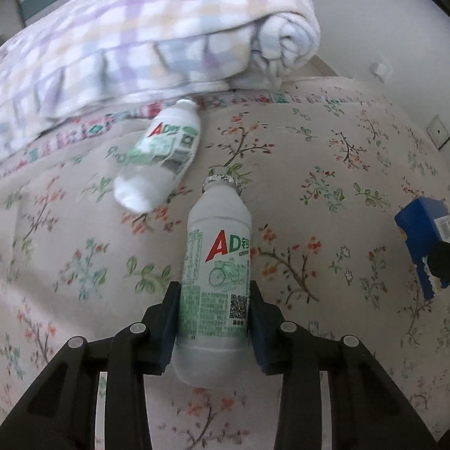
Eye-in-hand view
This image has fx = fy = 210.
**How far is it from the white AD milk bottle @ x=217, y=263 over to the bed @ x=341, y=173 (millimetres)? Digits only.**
158

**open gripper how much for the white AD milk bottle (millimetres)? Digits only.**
33

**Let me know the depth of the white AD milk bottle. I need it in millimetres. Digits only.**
100

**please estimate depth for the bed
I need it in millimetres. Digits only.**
172

